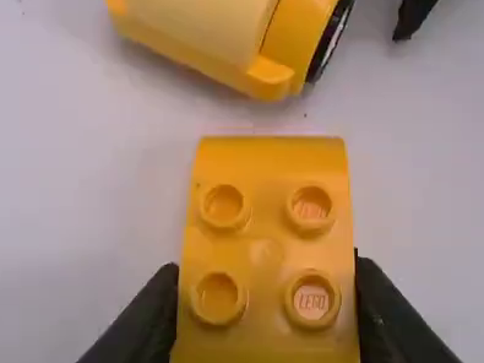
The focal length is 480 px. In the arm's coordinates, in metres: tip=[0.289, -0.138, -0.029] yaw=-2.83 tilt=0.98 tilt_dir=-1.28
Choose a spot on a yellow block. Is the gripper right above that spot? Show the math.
Yellow block: pixel (267, 332)
Going straight down, the gripper lands at: (267, 287)
Offset right in the picture: about 0.000 m
Offset up in the picture: about -0.009 m
Picture right, in the arm's axes = (cos(yaw), sin(yaw)) = (cos(-2.83), sin(-2.83)) = (-0.952, -0.307)
Picture up, in the arm's axes = (-sin(yaw), cos(yaw)) = (0.307, -0.952)
Move = offset right * picture right + offset up * picture up = 0.000 * (-0.952, -0.307) + (-0.009) * (0.307, -0.952) = (-0.003, 0.009) m
New position = tip + move = (0.289, -0.138) + (-0.003, 0.009) = (0.286, -0.129) m
Length of the move = sqrt((-0.003)^2 + 0.009^2) = 0.009 m
Lined up (within 0.02 m)? 0.009 < 0.02, so yes
